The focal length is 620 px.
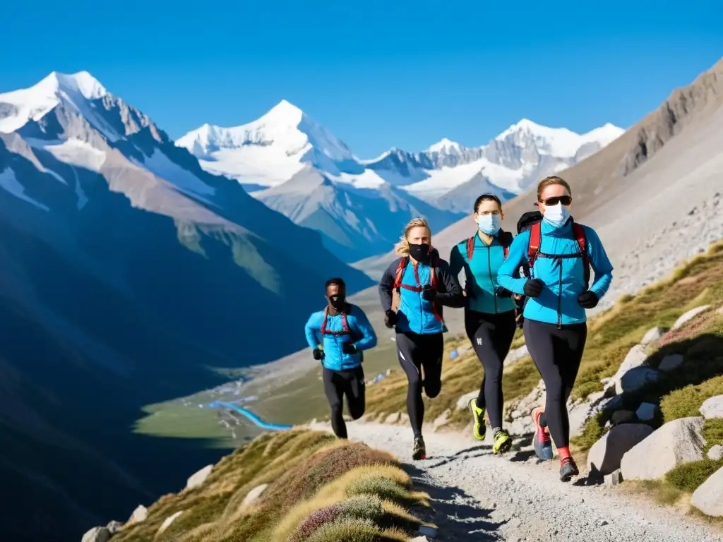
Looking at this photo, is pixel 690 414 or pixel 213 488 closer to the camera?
pixel 690 414

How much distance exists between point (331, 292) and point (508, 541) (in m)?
7.53

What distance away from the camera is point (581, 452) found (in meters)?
13.6

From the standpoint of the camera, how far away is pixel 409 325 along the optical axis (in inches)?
526

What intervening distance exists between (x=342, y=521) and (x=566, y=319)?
15.7 ft

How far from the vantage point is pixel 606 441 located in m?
12.0

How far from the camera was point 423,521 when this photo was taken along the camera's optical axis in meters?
10.1

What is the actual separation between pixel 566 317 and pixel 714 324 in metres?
7.83

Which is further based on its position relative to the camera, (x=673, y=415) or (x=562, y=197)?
(x=673, y=415)

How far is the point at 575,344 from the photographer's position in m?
10.4

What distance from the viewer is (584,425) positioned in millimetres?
14445

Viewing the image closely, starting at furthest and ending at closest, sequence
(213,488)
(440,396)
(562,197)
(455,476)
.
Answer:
(213,488)
(440,396)
(455,476)
(562,197)

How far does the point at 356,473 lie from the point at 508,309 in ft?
15.4

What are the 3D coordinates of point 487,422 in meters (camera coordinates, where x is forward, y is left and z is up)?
(20.86, -4.21, -5.06)

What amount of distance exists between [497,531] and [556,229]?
497 centimetres

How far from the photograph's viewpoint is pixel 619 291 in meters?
70.0

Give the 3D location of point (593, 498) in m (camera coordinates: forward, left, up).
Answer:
(10.62, -3.94, -3.87)

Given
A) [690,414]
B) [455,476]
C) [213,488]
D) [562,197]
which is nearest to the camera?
[562,197]

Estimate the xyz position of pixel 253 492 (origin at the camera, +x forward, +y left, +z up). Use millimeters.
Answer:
(24328, 4223, -8653)

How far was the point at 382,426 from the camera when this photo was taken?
3400 cm

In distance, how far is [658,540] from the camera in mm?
8641

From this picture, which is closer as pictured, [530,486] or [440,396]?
[530,486]

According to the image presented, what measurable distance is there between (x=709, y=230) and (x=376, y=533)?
6469 centimetres
